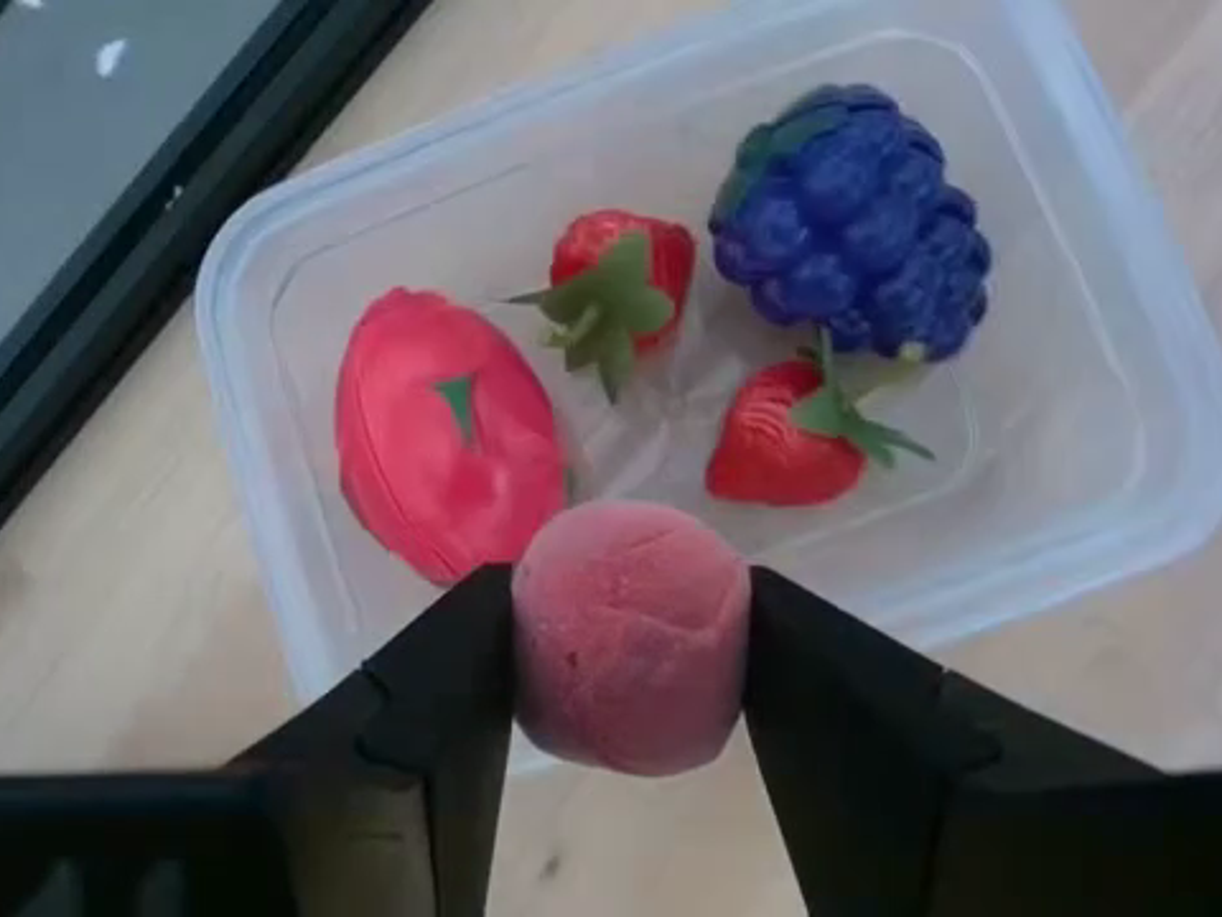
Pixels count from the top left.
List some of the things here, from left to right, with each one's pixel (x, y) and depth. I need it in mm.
- pinkish red toy fruit: [449, 447], 159 mm
- red toy strawberry: [622, 278], 174 mm
- red toy strawberry: [790, 436], 166 mm
- blue toy berry: [838, 212], 155 mm

